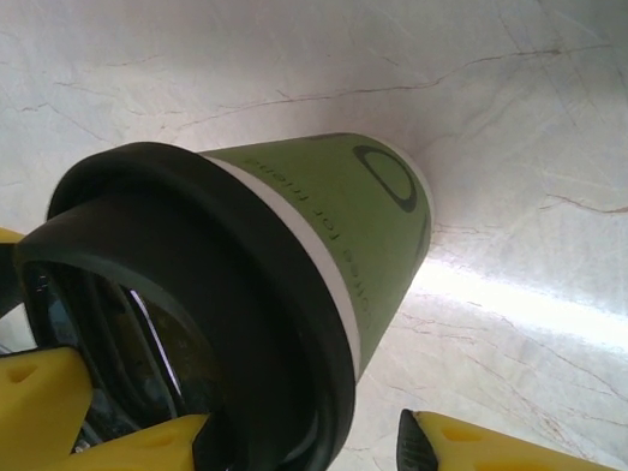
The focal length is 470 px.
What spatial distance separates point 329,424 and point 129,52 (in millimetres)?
208

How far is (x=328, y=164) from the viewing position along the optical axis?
12.4 cm

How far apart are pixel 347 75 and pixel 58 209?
0.376 ft

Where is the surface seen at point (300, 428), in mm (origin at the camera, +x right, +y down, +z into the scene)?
(-3, 38, 92)

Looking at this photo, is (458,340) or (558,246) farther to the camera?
(458,340)

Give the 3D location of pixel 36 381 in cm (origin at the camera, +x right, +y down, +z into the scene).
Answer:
(-5.8, 3.0, 9.5)

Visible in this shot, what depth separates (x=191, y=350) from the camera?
0.083 metres

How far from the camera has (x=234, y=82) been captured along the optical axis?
20.5 cm

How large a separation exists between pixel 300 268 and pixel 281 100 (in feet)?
0.413

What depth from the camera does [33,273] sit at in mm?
100

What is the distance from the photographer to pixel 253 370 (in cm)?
8.1

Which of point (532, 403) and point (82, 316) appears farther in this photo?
point (532, 403)

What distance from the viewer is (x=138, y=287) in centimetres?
7.8

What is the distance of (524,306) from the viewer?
0.176 meters

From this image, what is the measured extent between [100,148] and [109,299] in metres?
0.189

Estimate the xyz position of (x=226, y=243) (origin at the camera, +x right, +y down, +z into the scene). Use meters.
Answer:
(-0.016, 0.001, 0.086)

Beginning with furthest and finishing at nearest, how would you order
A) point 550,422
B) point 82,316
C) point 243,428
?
point 550,422
point 82,316
point 243,428

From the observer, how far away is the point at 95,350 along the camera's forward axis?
0.106 meters

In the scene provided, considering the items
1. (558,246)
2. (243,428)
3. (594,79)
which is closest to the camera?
(243,428)

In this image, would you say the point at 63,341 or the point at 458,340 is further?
the point at 458,340

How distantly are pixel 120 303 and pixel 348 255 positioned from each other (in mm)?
50

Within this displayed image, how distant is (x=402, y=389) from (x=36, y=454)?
16.0cm

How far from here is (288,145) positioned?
5.17 inches
